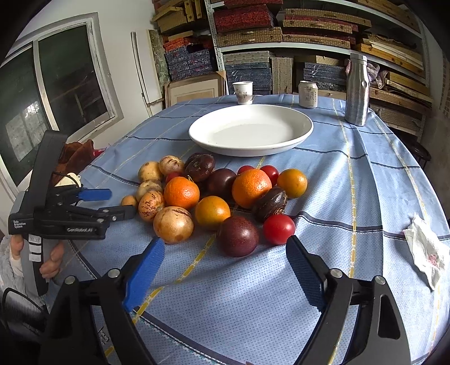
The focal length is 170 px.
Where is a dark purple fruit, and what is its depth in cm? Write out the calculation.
Location: (238, 236)
Endpoints: (222, 222), (252, 251)
Span in the image = sqrt((252 - 222)^2 + (251 - 222)^2) = 42 px
Physical span ≈ 3.8 cm
Depth = focal length * physical span / span in the image = 170 * 3.8 / 42 = 15.4 cm
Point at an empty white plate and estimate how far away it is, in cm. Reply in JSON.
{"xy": [250, 129], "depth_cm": 36.5}
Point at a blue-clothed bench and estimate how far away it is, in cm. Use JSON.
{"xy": [366, 180], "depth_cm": 20.0}
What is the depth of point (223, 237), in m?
0.15
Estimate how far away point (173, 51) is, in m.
1.27
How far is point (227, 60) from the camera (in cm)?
117.3
